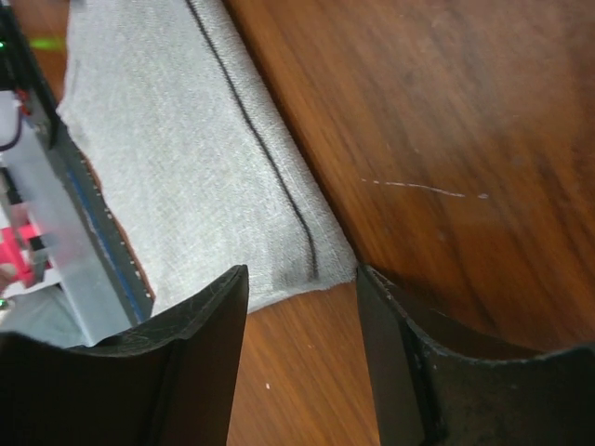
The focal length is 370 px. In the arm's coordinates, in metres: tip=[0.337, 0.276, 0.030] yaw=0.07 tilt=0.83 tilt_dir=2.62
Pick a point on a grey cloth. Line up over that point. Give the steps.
Grey cloth: at (209, 188)
Spot straight below the gripper: (313, 265)
Gap right in the image ≈ -0.086 m
Gap up in the image ≈ 0.012 m
Image right, in the arm's axes = (cos(yaw), sin(yaw)) = (cos(0.07), sin(0.07)) = (0.998, 0.070)
Image up, in the arm's axes = (-sin(yaw), cos(yaw)) = (-0.070, 0.998)
Move = gap right · image right + gap up · image up = -0.086 · (0.998, 0.070) + 0.012 · (-0.070, 0.998) = (-0.087, 0.006) m
Goal = tip + move = (0.337, 0.276) + (-0.087, 0.006) = (0.250, 0.282) m
Distance to move = √((-0.087)² + 0.006²) = 0.087 m
Lined up already (within 0.02 m)? 0.087 ≥ 0.02, so no
